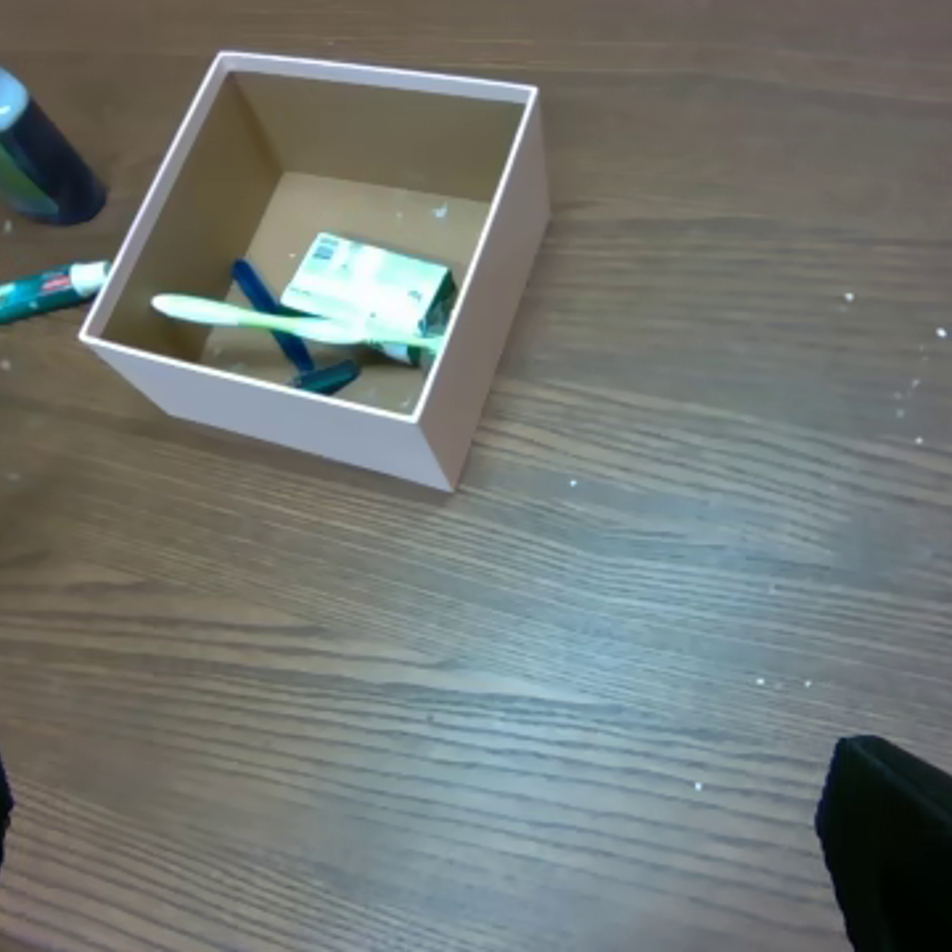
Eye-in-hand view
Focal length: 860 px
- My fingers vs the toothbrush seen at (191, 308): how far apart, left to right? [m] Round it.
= left by 0.12
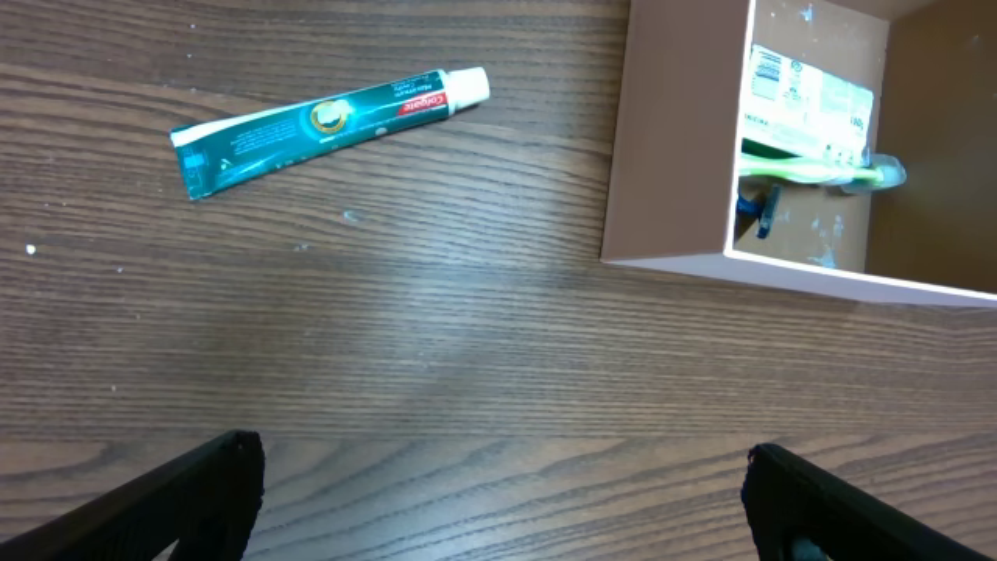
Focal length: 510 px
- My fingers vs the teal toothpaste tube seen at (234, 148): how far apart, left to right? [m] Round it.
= left by 0.12
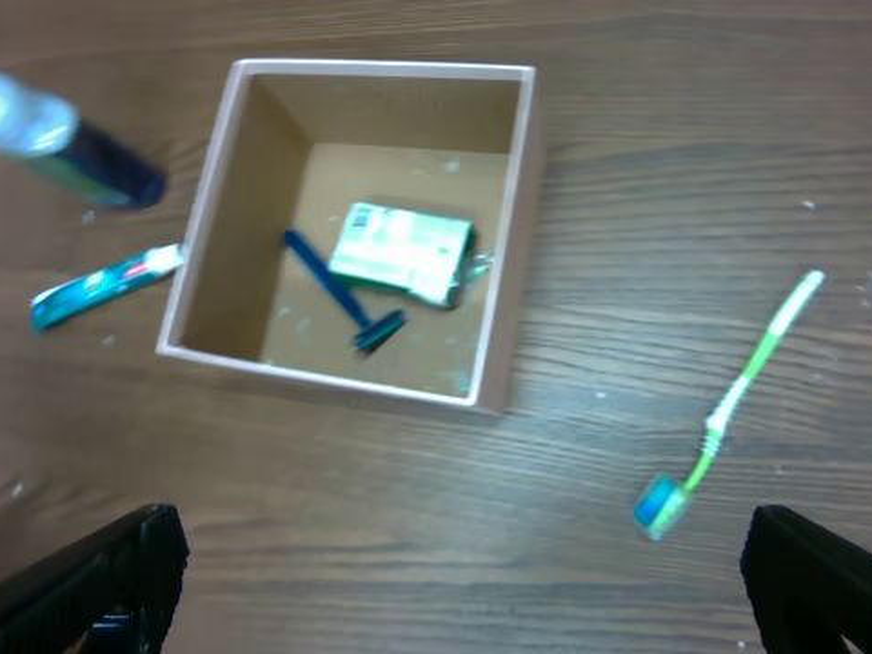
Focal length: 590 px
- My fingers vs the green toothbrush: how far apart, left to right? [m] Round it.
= right by 0.12
